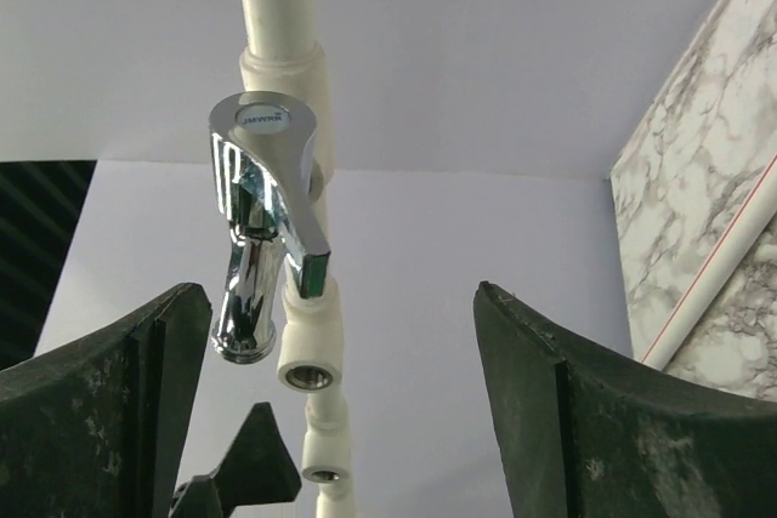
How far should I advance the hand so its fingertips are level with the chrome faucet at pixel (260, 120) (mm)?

32 mm

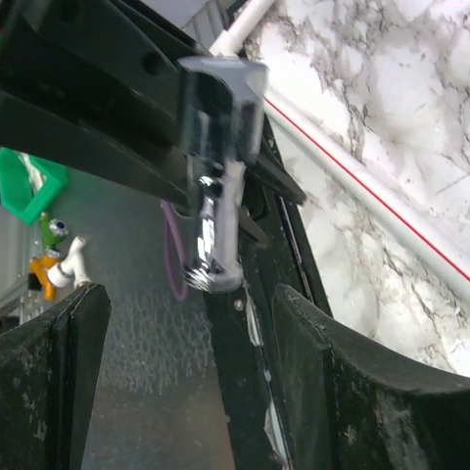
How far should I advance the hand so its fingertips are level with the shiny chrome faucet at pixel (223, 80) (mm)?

33 mm

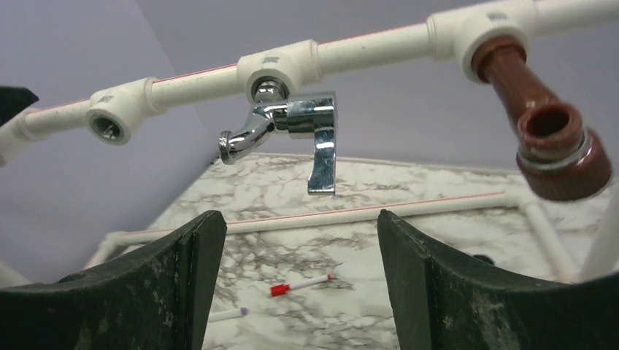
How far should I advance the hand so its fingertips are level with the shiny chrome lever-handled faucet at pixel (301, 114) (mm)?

64 mm

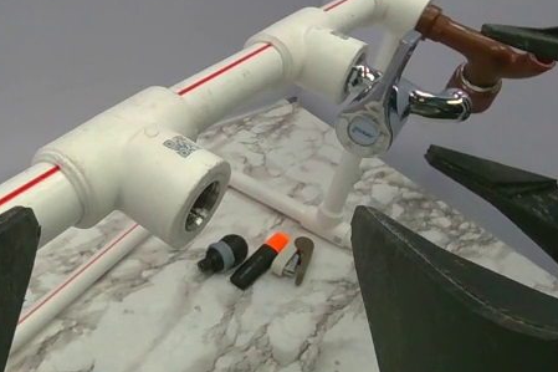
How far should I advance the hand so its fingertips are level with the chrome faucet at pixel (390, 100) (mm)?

104 mm

